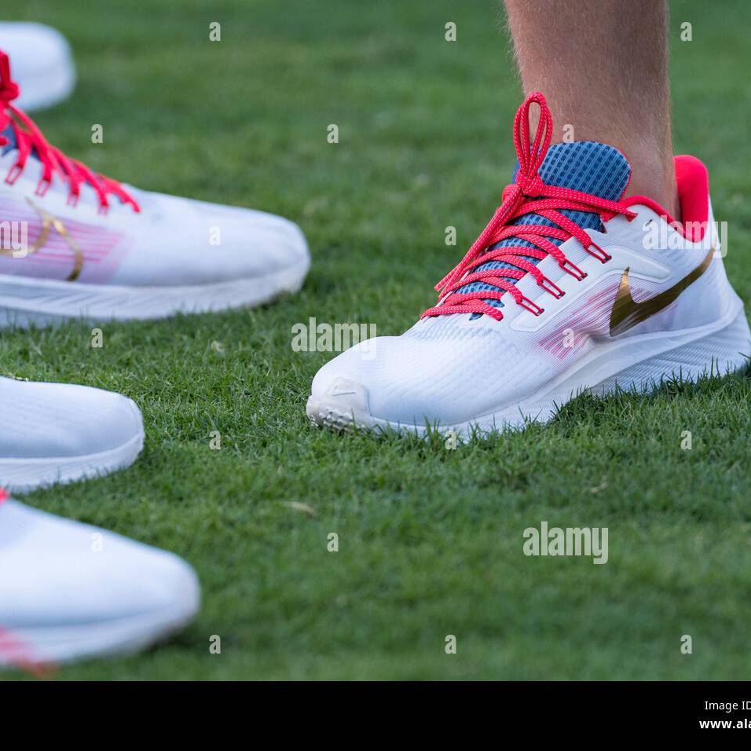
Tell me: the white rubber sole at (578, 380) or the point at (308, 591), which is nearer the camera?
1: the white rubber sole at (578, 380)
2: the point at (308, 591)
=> 2: the point at (308, 591)
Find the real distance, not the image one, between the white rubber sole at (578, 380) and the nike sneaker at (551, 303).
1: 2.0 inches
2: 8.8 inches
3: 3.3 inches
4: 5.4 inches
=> 1: 2.0 inches
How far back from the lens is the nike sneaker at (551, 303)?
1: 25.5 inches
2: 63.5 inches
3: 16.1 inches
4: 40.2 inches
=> 4: 40.2 inches
